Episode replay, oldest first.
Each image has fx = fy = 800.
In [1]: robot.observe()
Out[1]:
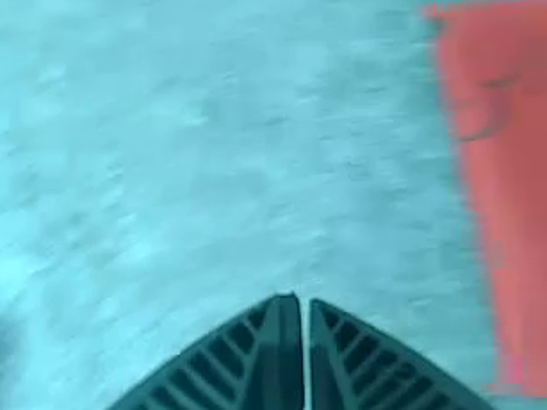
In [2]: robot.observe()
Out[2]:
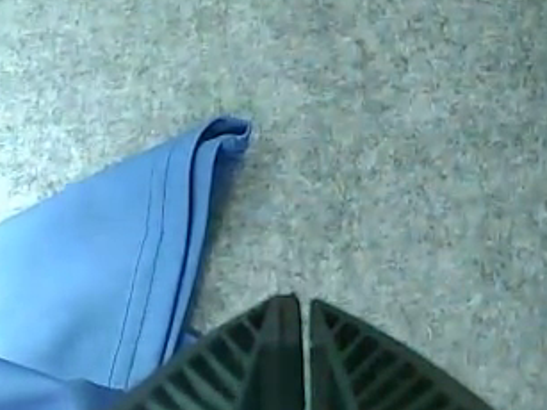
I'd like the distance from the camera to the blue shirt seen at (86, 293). 31.5 cm
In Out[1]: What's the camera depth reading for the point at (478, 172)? 29.2 cm
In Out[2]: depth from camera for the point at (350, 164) 30.5 cm
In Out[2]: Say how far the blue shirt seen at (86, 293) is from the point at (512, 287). 16.0 cm
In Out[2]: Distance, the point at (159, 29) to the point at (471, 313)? 16.6 cm
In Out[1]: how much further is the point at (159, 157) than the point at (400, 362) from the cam 21.4 cm
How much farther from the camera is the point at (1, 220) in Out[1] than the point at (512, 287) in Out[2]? 5.0 cm
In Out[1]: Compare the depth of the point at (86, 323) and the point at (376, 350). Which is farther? The point at (86, 323)
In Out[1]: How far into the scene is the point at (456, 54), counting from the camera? 30.5 cm
